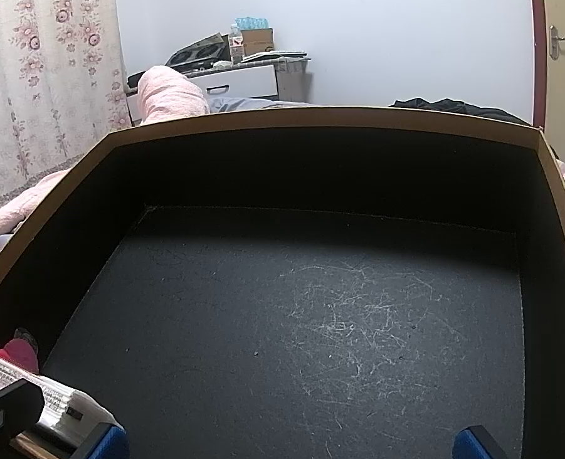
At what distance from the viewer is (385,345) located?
193 millimetres

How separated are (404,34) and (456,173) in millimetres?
1916

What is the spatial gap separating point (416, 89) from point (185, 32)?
4.470 ft

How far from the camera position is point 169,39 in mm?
2147

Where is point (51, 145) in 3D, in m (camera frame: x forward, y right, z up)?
(1.505, -1.025, 0.437)

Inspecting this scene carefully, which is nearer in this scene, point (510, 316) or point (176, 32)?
point (510, 316)

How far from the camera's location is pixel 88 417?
0.15 metres

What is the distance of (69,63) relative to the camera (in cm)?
154.9

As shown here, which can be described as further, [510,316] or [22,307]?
[22,307]

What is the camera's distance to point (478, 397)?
0.16 m

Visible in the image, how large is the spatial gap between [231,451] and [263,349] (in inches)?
2.39

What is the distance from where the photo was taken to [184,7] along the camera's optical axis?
203.2 cm

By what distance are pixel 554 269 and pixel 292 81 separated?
6.276 feet

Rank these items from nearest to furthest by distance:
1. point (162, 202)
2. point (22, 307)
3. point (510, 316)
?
point (510, 316), point (22, 307), point (162, 202)

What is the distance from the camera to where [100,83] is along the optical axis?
1.78 m

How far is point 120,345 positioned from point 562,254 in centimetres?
25.8

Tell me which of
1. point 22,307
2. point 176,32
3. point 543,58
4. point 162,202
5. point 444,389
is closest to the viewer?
point 444,389

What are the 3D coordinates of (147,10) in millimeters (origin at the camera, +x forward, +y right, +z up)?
(2093, -836, 1460)

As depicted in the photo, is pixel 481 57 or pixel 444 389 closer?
pixel 444 389

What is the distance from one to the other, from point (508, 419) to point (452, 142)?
6.39 inches

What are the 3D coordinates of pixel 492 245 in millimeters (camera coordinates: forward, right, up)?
(234, 141, -4)

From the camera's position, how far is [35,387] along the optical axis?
116 millimetres

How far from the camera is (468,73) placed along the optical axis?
68.95 inches
